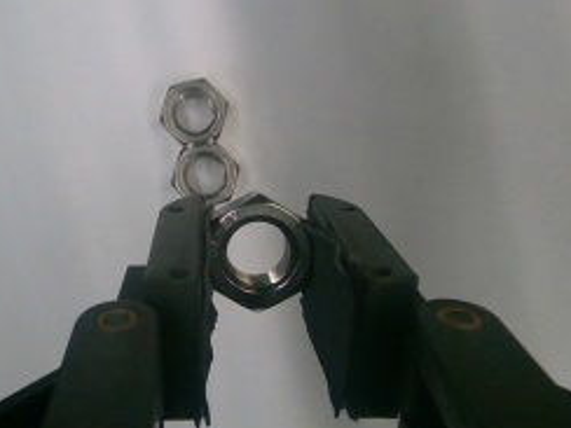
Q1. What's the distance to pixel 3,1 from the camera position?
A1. 16.1 cm

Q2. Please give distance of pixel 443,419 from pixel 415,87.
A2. 14.1 cm

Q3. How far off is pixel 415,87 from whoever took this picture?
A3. 18.5 cm

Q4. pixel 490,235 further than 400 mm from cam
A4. no

